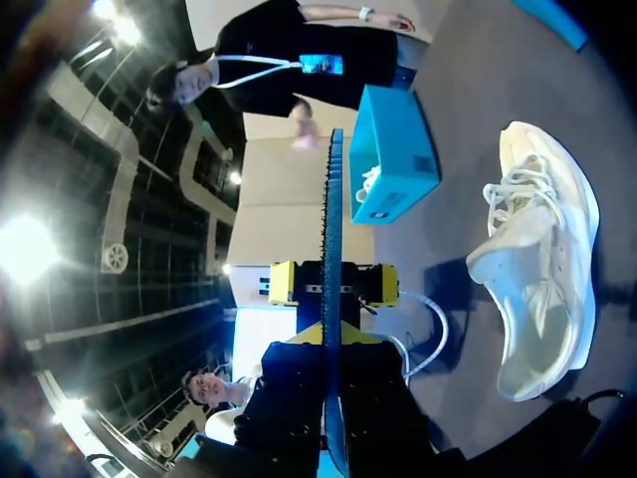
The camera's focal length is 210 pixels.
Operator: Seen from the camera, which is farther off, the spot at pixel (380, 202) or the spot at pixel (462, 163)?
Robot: The spot at pixel (380, 202) lies farther out.
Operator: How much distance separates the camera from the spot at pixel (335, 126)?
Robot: It's about 6.8 ft away.
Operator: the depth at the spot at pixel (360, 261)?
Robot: I'd say 6.2 ft.
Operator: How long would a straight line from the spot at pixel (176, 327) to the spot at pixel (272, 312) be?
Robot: They're about 13.0 ft apart.
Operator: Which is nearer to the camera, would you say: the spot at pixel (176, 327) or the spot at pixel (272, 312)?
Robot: The closer one is the spot at pixel (272, 312).
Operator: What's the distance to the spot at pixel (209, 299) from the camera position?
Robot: The spot at pixel (209, 299) sits about 16.4 ft away.
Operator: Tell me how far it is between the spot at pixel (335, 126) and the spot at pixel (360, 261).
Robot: About 4.9 ft.
